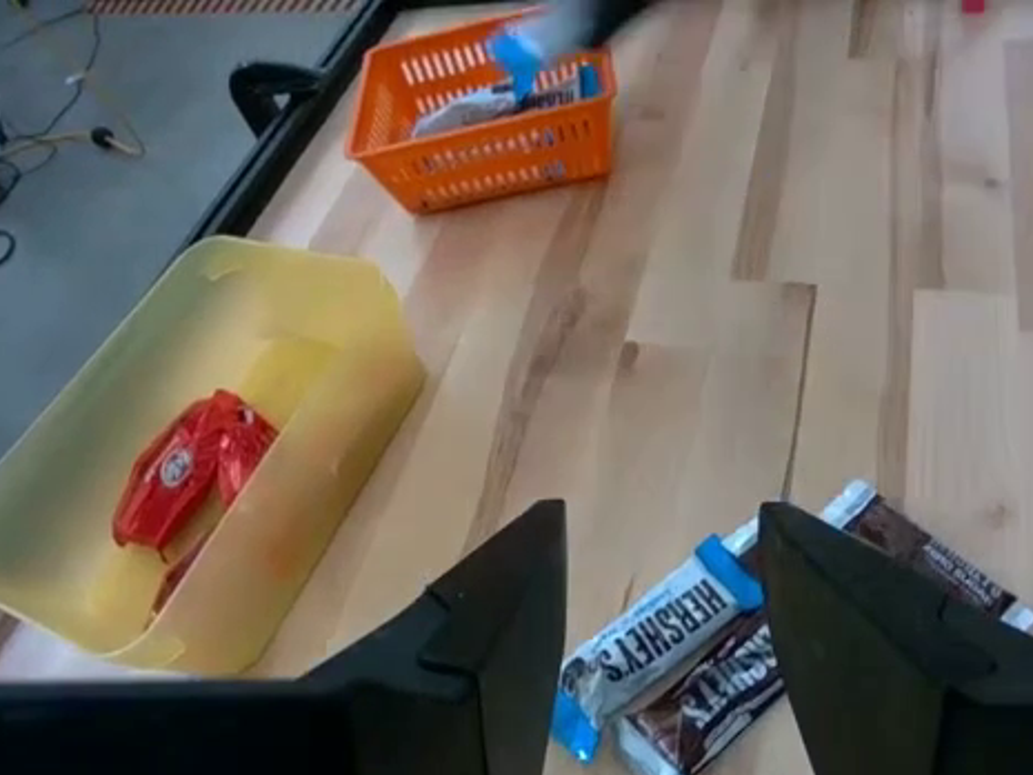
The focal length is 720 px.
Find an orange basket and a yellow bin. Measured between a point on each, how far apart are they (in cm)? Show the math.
Orange basket: pixel (532, 152), depth ≈ 40.0 cm
Yellow bin: pixel (269, 323), depth ≈ 39.2 cm
Offset in the image plane ≈ 17.2 cm
Depth offset = 40.0 − 39.2 = 0.8 cm
Total distance = √(offset in the image plane² + depth offset²) = √(17.2² + 0.8²) = 17.2 cm
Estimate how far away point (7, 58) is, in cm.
286.8
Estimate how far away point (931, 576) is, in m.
0.25
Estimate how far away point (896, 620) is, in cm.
6.9
